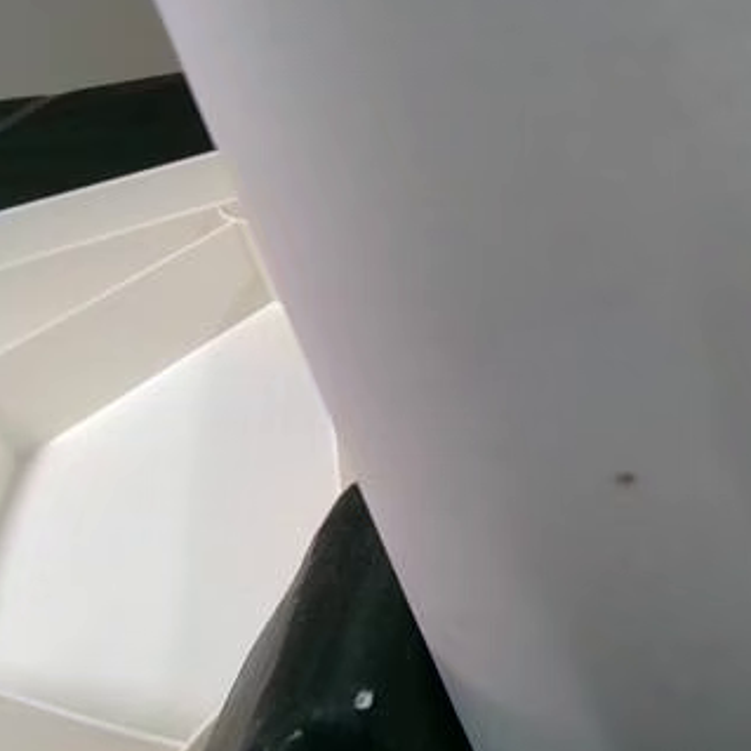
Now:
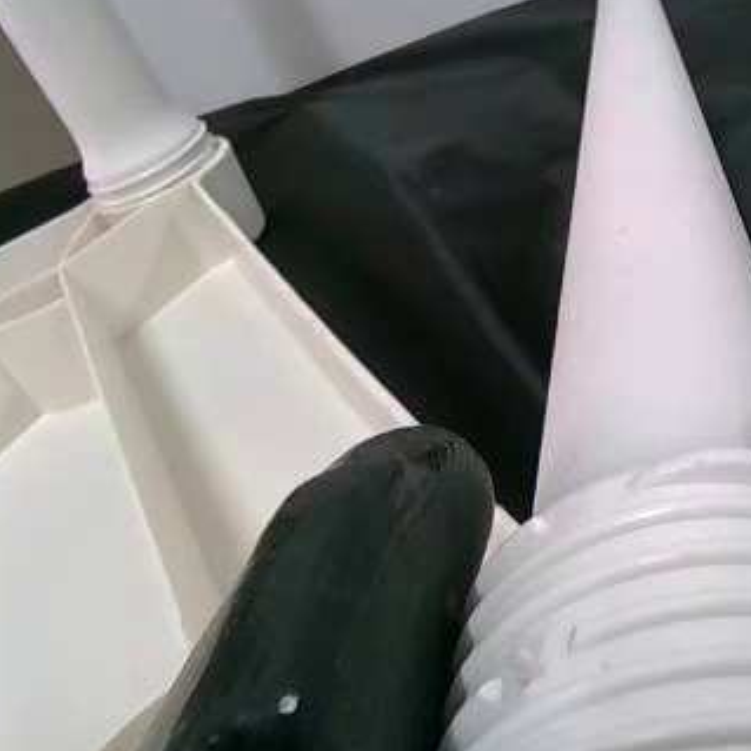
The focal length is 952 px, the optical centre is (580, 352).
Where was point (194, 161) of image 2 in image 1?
hidden
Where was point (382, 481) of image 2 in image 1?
on the gripper
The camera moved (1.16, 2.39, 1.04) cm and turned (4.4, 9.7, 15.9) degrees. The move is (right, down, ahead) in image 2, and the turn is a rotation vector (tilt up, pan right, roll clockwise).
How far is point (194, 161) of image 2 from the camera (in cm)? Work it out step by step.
In image 1: hidden, so can't triangulate
Estimated depth ≈ 28.6 cm
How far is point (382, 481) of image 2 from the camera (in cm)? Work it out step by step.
In image 1: it moves with the camera, so can't triangulate
Estimated depth ≈ 7.9 cm
